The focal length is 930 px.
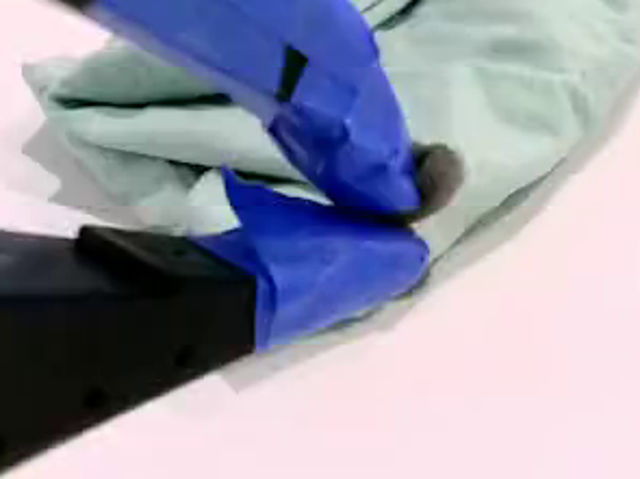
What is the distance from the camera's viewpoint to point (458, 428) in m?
0.167

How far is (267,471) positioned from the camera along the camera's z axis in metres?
0.166

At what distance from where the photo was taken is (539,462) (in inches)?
6.18

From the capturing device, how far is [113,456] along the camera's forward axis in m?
0.175

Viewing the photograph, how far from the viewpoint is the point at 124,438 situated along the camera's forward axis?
17.8 centimetres

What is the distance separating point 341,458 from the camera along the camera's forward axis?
16.5 centimetres
